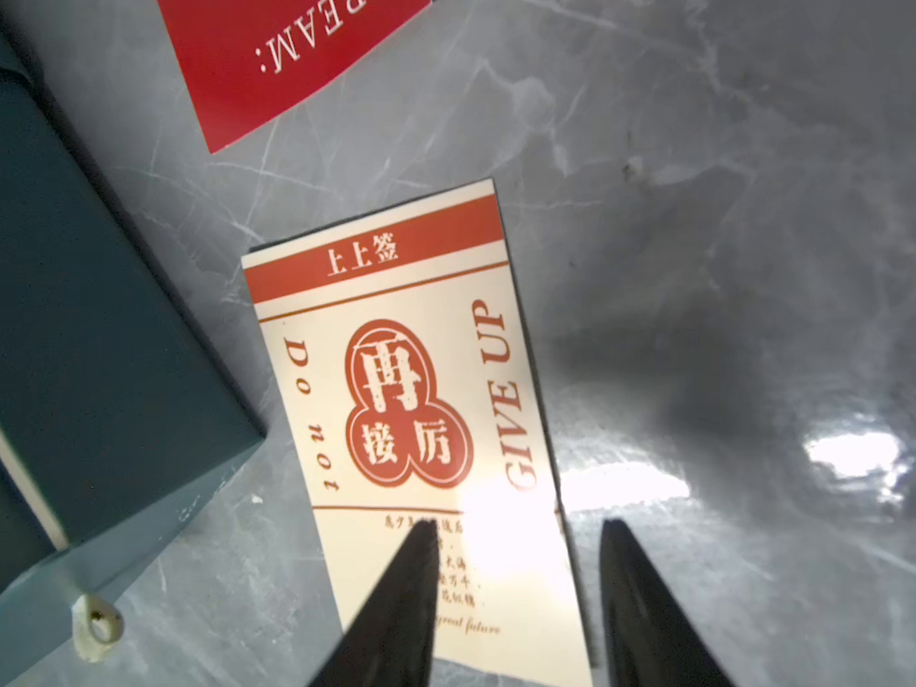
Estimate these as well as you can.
[request] How far should the hand move laterally to line up with the cream card at (399,400) (millimetres)?
[reply] 33 mm left.
[request] How far ahead of your fingertips is the cream card at (399,400), counting only the way the gripper faces (millimetres)?
[reply] Around 53 mm.
